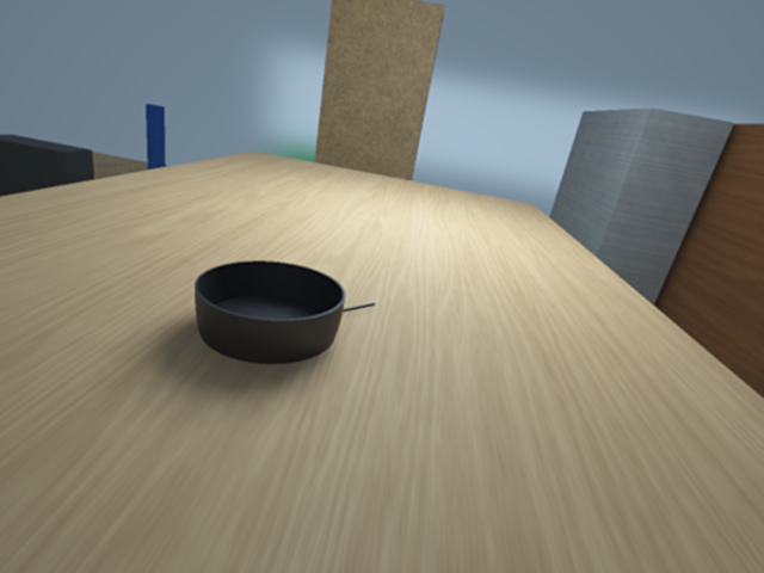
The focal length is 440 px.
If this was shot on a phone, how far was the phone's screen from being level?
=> 68 deg
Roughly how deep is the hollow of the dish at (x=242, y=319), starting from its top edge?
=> 1.5 in
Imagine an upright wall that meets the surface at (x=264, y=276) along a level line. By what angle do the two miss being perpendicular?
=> 87 deg
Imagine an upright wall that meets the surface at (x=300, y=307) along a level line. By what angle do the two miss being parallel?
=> 89 deg
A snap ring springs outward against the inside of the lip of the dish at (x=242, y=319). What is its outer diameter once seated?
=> 5.1 in
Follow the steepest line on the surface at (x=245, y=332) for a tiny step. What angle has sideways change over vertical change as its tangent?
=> 2 deg
